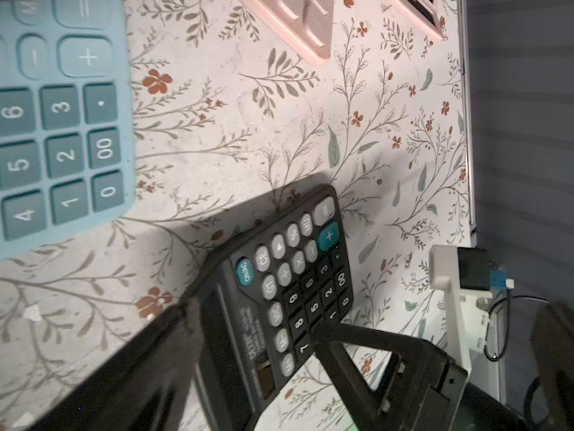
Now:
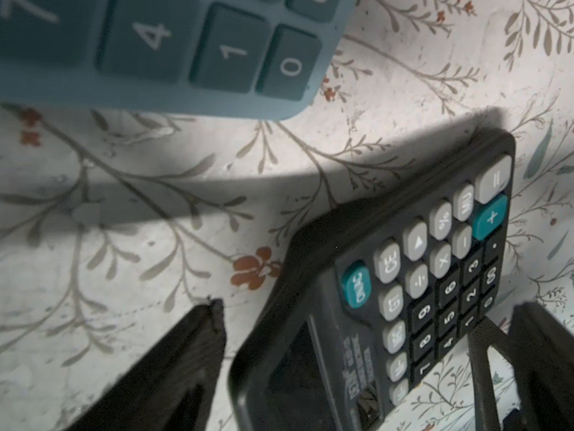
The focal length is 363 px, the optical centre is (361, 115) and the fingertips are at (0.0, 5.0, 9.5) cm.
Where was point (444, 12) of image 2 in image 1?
[203, 113]
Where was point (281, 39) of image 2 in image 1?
[95, 183]
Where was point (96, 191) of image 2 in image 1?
[31, 298]
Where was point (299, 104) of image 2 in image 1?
[125, 205]
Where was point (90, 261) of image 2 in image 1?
[43, 337]
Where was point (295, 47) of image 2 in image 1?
[105, 182]
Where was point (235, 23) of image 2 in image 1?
[64, 190]
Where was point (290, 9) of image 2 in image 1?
[93, 168]
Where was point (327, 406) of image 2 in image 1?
[238, 368]
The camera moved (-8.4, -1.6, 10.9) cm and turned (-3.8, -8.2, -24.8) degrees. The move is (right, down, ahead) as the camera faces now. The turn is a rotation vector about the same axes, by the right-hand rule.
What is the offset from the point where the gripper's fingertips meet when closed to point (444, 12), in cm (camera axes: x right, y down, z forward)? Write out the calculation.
In image 1: (203, 113)
Lens distortion: small
With the camera's turn undone = (203, 113) rotated by (3.8, 8.2, 24.8) degrees = (279, 37)
Shift in x = 279 − 444 = -165 px
Pixels from centre = 279 − 361 = -82 px
Depth = (focal length × move right − pixels from centre × move ahead) ÷ shift = (363 × (-8.4) − (-82) × 10.9) ÷ (-165) = (-3049.2 − (-893.8)) ÷ (-165) = -2155.4 ÷ (-165) = 13.1 cm
Right of the camera ≈ 3.0 cm
Down from the camera ≈ -3.5 cm
Offset = (right, down, depth) − fingertips = (3.0, -3.5, 13.1) − (0.0, 5.0, 9.5) = (3.0, -8.5, 3.6) cm
Between the fingers? no
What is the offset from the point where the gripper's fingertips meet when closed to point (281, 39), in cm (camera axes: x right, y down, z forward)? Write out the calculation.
In image 1: (95, 183)
Lens distortion: small
With the camera's turn undone = (95, 183) rotated by (3.8, 8.2, 24.8) degrees = (168, 58)
Shift in x = 168 − 281 = -113 px
Pixels from centre = 168 − 361 = -193 px
Depth = (focal length × move right − pixels from centre × move ahead) ÷ shift = (363 × (-8.4) − (-193) × 10.9) ÷ (-113) = (-3049.2 − (-2103.7)) ÷ (-113) = -945.5 ÷ (-113) = 8.4 cm
Right of the camera = (x − centre x) × depth ÷ focal length = (281 − 361) × 8.4 ÷ 363 = -1.9 cm
Down from the camera = (y − centre y) × depth ÷ focal length = (39 − 115) × 8.4 ÷ 363 = -1.8 cm
Offset = (right, down, depth) − fingertips = (-1.9, -1.8, 8.4) − (0.0, 5.0, 9.5) = (-1.9, -6.8, -1.1) cm
Between the fingers? no
